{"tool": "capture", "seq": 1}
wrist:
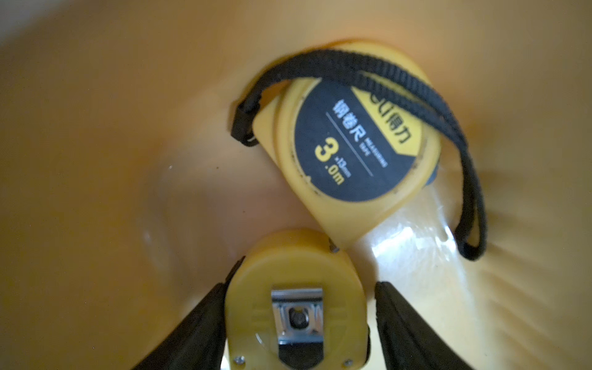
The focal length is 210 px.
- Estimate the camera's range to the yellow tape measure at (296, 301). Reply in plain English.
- The z-distance from the camera to the yellow tape measure at (296, 301) is 79 mm.
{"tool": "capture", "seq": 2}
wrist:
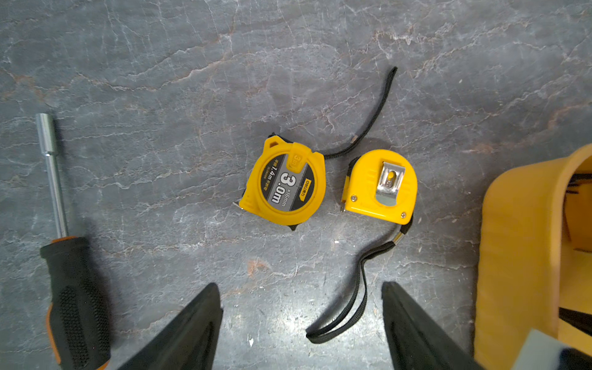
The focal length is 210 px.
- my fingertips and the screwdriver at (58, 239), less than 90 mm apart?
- no
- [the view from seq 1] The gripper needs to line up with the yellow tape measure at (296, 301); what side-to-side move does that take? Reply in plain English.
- The horizontal offset in the image from the tool tip to the yellow tape measure at (296, 301) is 1 mm to the left.
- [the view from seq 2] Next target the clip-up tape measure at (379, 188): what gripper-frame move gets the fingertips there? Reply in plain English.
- The displacement from the fingertips to the clip-up tape measure at (379, 188) in the end-effector frame is 65 mm to the right, 7 mm up and 83 mm forward.
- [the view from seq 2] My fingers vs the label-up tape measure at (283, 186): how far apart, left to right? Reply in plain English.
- With respect to the gripper tips, the lateral displacement of the label-up tape measure at (283, 186) is 11 mm to the left.
